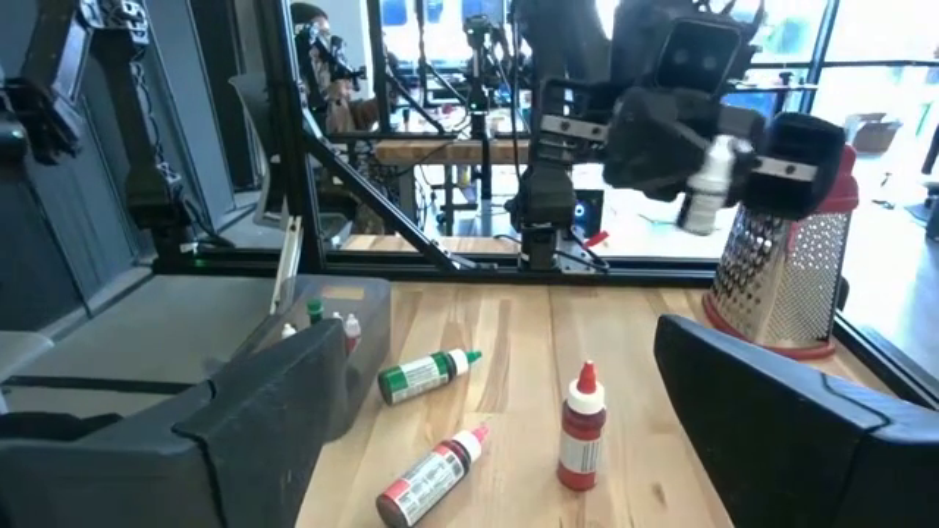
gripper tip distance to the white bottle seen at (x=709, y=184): 16.5 centimetres.
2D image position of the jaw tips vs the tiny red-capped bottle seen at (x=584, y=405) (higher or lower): Higher.
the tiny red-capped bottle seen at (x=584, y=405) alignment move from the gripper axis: Right by 8.0 centimetres, down by 17.8 centimetres.
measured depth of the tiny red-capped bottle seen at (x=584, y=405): 36.6 centimetres.
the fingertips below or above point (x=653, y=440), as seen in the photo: Above.
